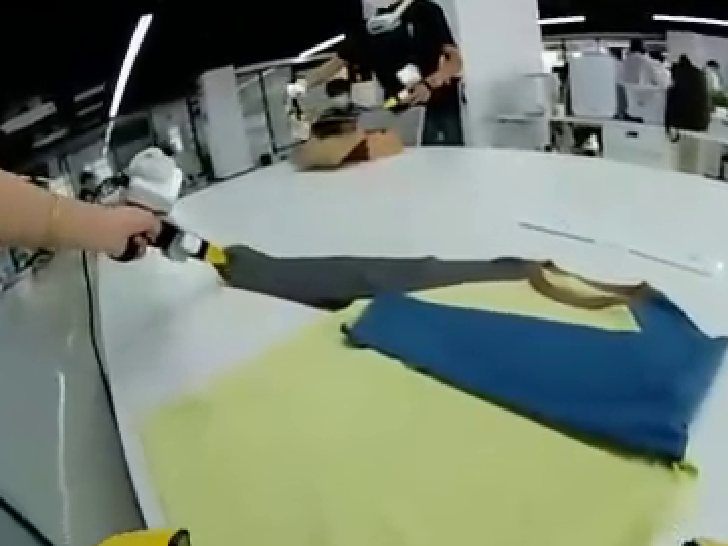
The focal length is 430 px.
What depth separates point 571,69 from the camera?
2149mm

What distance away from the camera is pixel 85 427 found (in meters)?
0.365

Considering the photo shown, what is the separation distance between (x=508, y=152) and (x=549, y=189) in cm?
46.5

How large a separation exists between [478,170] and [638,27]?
5903mm

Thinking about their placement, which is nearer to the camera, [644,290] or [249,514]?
[249,514]

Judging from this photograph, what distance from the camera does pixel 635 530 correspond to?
152 millimetres

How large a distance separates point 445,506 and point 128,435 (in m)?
0.295

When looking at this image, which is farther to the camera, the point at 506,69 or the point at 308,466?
the point at 506,69

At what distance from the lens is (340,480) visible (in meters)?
0.240

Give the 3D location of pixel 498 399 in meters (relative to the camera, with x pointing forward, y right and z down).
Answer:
(0.279, 0.093, 0.088)

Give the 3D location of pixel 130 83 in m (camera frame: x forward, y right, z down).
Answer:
(4.748, -3.174, -2.616)

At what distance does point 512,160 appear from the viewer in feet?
3.419

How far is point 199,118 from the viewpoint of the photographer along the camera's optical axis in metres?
5.266

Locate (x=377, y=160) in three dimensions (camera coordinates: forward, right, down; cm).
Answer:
(134.9, 3.5, -36.1)

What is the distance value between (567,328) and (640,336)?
0.213ft

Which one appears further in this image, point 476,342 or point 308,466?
point 476,342

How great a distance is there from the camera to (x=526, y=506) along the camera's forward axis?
188 millimetres

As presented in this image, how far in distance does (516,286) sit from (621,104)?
7.554 feet

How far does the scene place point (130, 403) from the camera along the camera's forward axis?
382 millimetres

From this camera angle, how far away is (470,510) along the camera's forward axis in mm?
197

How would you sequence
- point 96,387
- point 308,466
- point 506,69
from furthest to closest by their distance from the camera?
point 506,69 → point 96,387 → point 308,466

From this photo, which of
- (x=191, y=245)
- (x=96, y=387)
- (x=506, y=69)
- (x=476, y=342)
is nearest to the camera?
(x=476, y=342)

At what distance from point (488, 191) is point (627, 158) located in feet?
5.780
